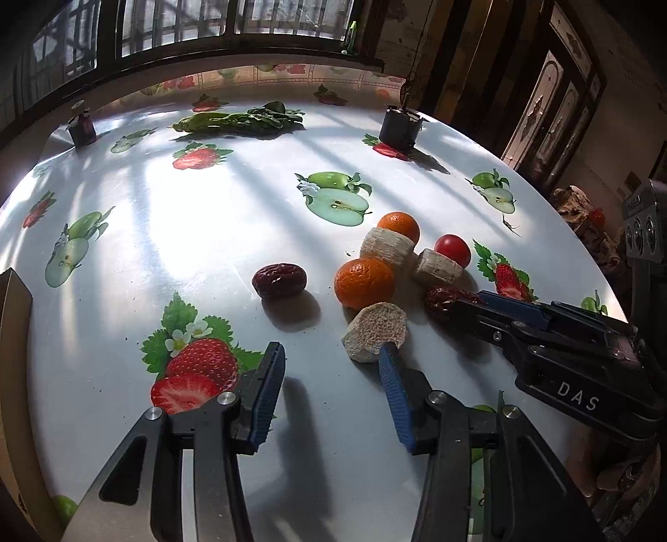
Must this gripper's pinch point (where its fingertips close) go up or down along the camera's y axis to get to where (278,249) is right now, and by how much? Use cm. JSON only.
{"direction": "up", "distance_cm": 5.8}

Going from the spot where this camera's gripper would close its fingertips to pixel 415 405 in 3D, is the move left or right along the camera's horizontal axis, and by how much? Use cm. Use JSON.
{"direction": "right", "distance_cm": 2.7}

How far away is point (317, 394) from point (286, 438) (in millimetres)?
29

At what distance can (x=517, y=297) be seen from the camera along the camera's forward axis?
19.8 centimetres

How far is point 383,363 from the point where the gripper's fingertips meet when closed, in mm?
30

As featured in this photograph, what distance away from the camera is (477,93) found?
0.889 m

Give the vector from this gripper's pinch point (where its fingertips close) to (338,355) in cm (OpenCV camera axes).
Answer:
(0.4, 0.8, 1.1)

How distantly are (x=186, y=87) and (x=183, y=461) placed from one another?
0.626 m

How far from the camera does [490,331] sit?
0.385ft

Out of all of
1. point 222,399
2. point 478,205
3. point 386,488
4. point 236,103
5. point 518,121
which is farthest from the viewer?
point 518,121

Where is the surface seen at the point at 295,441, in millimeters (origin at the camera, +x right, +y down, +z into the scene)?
(-18, 80, 108)

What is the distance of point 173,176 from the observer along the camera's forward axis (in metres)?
0.219

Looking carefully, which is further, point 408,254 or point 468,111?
point 468,111

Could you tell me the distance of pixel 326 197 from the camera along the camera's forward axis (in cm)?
23.0

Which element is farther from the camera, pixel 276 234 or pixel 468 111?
pixel 468 111

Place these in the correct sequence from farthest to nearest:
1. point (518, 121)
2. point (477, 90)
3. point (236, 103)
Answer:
point (518, 121)
point (477, 90)
point (236, 103)

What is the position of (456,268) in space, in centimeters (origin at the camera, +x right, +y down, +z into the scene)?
(8.9, -0.9, 16.9)

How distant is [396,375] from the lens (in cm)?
9.1

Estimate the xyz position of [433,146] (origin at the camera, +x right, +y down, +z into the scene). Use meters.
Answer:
(0.185, -0.245, 0.396)

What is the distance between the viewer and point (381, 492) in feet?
0.314

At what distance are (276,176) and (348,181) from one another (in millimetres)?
76

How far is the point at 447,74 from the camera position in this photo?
89.2 cm

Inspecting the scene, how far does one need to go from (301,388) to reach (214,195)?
18.1 centimetres

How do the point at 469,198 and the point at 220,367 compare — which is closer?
the point at 220,367

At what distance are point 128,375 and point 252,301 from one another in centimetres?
9.2

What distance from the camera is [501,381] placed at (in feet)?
0.475

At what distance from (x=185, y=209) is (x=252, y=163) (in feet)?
0.323
